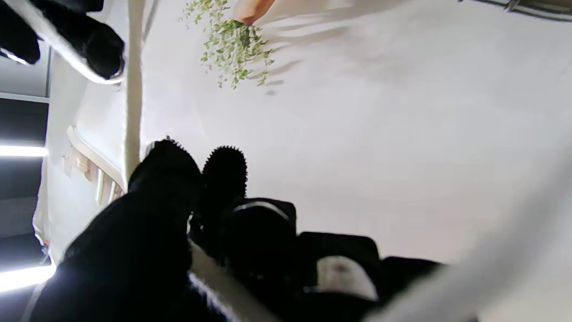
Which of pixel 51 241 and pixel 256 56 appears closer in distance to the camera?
pixel 256 56

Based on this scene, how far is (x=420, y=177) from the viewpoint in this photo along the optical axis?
368 millimetres

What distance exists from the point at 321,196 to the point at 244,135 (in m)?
0.165

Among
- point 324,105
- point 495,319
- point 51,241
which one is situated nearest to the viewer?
point 495,319

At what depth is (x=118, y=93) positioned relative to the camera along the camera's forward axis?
0.667 m

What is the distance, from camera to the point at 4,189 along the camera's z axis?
2.750 meters

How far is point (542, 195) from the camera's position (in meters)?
0.315

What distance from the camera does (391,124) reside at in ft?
1.279

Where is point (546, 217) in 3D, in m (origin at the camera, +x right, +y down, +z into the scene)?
(0.257, 0.057, 0.313)

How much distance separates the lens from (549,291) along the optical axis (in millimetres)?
304

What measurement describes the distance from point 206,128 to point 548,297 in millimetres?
502

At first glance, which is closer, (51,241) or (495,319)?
(495,319)

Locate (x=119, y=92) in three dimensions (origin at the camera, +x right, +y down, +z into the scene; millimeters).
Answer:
(-385, -158, 665)

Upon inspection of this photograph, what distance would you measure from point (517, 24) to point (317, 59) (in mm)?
222

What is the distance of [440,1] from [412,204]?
0.791 ft

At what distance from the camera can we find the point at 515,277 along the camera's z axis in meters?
0.316

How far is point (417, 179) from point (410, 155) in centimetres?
3.0

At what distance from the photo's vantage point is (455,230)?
0.345 m

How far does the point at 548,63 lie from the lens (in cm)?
32.4

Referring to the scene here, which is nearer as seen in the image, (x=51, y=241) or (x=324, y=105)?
(x=324, y=105)

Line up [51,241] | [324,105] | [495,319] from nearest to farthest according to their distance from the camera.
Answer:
[495,319] → [324,105] → [51,241]

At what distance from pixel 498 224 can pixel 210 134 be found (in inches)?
16.82

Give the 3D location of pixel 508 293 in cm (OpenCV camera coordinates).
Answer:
(22.8, 13.6, 31.5)
